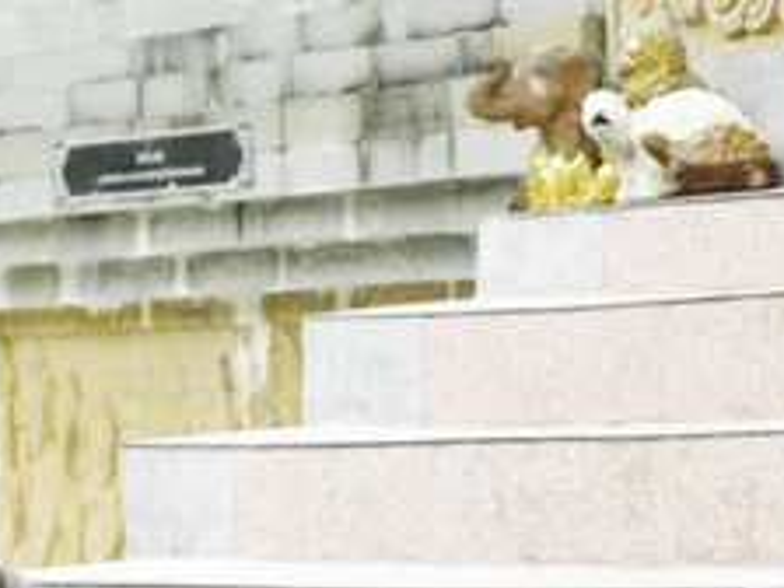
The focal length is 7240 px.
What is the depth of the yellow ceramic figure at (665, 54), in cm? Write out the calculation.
Edge pixels: (648, 15), (685, 89)
True size ≈ 17.1 cm
Size in the image = √((685 - 648)² + (89 - 15)²) = 83 px
Distance from the camera = focal length · true size / size in the image = 7240 · 17.1 / 83 = 1491.6 cm
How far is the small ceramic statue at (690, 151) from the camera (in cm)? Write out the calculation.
Edge pixels: (600, 156), (765, 139)
True size ≈ 33.1 cm
Size in the image = √((765 - 600)² + (156 - 139)²) = 166 px
Distance from the camera = focal length · true size / size in the image = 7240 · 33.1 / 166 = 1443.6 cm
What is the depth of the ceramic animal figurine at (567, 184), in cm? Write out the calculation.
Edge pixels: (518, 189), (618, 189)
True size ≈ 20.4 cm
Size in the image = 618 - 518 = 100 px
Distance from the camera = focal length · true size / size in the image = 7240 · 20.4 / 100 = 1477.0 cm
